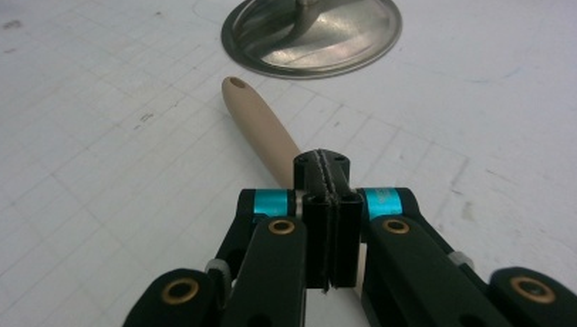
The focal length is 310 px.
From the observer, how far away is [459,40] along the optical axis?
226 millimetres

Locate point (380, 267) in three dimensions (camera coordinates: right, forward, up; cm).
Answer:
(1.9, 6.3, -2.1)

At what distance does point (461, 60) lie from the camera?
0.697ft

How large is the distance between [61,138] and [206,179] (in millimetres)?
113

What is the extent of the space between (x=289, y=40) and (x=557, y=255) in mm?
201

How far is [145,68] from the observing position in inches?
9.52

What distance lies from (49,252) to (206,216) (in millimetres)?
82

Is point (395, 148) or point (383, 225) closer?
point (383, 225)

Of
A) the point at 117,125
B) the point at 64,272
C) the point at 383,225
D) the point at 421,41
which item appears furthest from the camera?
the point at 421,41

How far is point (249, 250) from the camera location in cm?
6.2

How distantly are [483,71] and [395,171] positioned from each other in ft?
0.343

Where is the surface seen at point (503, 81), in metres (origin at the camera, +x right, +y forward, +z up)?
(0.137, 0.196, 0.052)

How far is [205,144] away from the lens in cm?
18.8

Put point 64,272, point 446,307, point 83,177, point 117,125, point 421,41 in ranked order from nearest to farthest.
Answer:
point 446,307, point 64,272, point 83,177, point 117,125, point 421,41

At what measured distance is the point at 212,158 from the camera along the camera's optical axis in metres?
0.181

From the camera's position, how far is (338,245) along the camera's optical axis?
0.076 meters

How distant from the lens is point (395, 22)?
0.241 meters

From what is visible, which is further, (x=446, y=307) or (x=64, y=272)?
(x=64, y=272)

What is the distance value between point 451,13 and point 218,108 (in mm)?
200

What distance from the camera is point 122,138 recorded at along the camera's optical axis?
0.651ft

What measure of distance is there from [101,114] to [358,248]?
210 mm

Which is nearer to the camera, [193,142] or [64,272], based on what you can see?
[64,272]

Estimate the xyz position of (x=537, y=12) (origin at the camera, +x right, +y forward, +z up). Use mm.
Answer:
(191, 237, 116)
